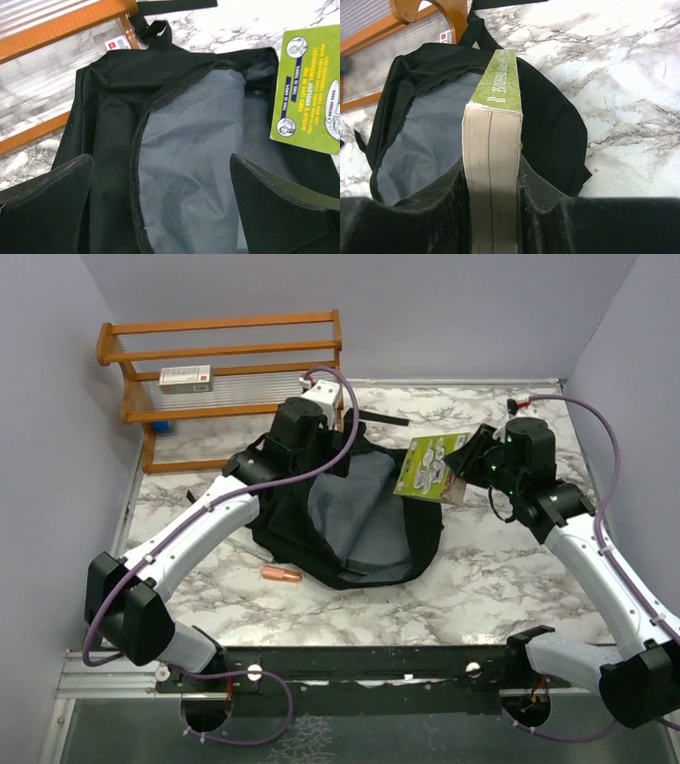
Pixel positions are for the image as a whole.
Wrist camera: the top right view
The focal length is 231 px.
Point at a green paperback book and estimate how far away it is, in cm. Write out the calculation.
Position in the image: (494, 153)
Edge pixels: (462, 151), (520, 151)
Size in the image = 520 - 462 = 58 px
Actual size: about 2.4 cm
Distance = focal length * actual size / size in the image = 231 * 2.4 / 58 = 9.6 cm
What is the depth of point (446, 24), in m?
0.52
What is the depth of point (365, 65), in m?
0.66
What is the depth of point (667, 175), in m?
0.29
